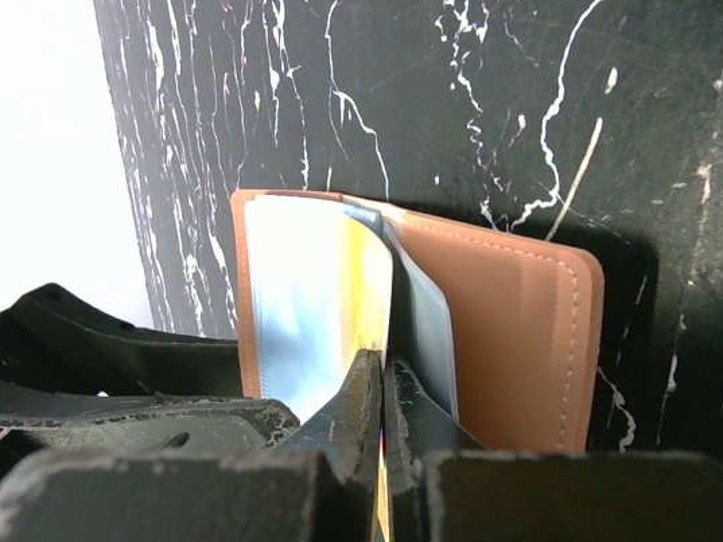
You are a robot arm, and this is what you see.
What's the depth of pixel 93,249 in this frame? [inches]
Estimated at 24 in.
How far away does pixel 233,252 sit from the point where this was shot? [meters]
0.29 m from the camera.
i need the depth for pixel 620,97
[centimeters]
I'd estimate 8 cm.
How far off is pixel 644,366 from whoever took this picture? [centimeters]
About 9 cm.
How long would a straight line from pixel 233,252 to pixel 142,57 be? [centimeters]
roughly 20 cm
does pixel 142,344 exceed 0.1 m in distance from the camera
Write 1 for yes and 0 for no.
1
